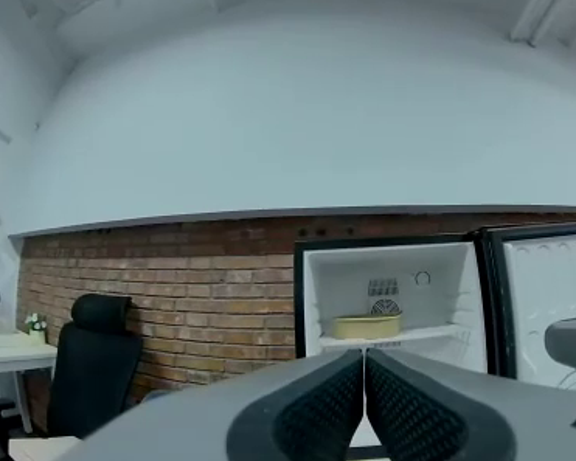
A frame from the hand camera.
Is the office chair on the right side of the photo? No, the black office chair is on the left side.
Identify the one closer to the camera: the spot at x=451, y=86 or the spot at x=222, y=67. The spot at x=451, y=86.
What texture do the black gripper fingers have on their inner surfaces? They have a fine, mesh-like textured pattern.
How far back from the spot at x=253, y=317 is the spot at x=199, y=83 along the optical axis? 26.2 cm.
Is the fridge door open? Yes, the fridge door is open.
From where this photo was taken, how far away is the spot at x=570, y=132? 64.4 cm.
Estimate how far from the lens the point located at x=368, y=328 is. 49.5 cm.
